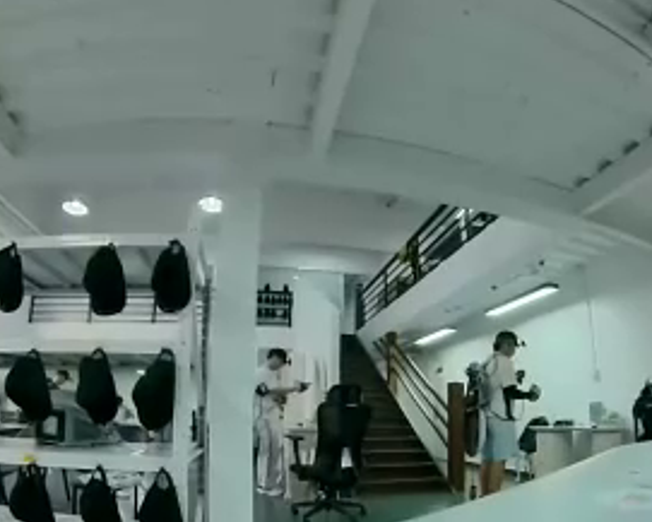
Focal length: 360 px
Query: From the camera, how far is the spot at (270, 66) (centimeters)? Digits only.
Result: 186.4
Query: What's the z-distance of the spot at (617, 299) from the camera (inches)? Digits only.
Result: 127.4
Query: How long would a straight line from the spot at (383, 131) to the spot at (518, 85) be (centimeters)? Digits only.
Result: 79.9
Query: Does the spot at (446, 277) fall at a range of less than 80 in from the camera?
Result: no
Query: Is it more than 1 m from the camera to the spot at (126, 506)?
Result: yes
